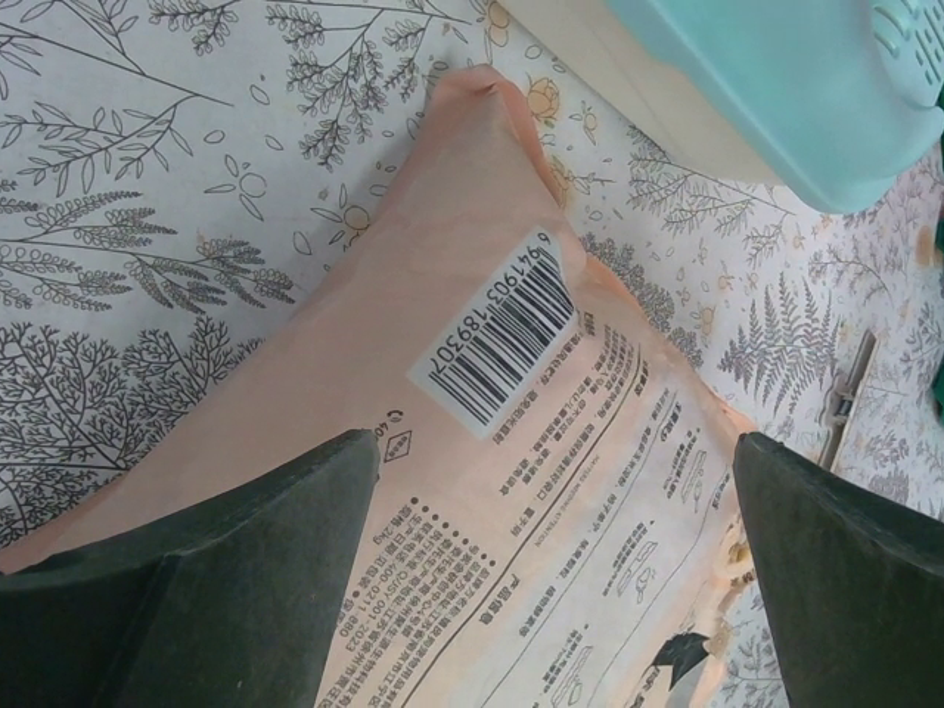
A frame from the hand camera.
- Tell me the sideways offset of the peach-pink litter bag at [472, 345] relative to the end effector.
- left: 27 mm
- How far ahead of the fingertips, in the direction they point, is the peach-pink litter bag?
- 48 mm
